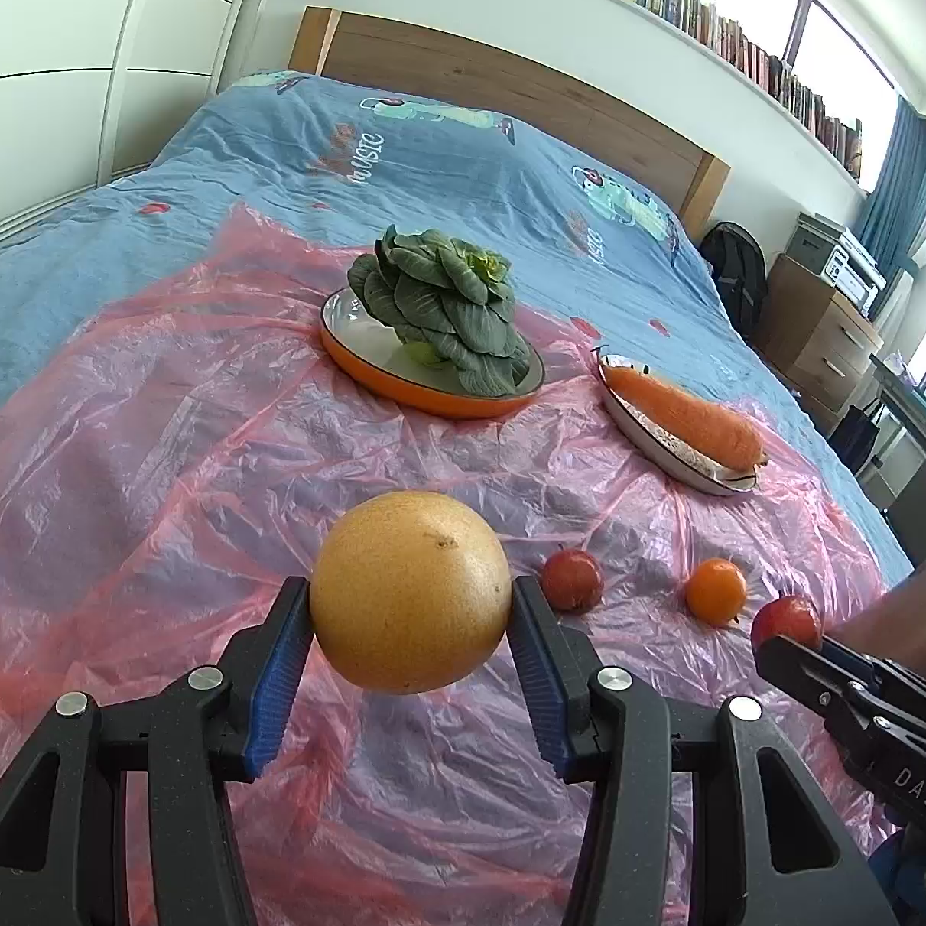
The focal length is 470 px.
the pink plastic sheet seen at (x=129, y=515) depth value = 6.4 inches
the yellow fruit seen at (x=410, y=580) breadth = 1.8 inches
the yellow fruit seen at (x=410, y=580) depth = 3.8 inches
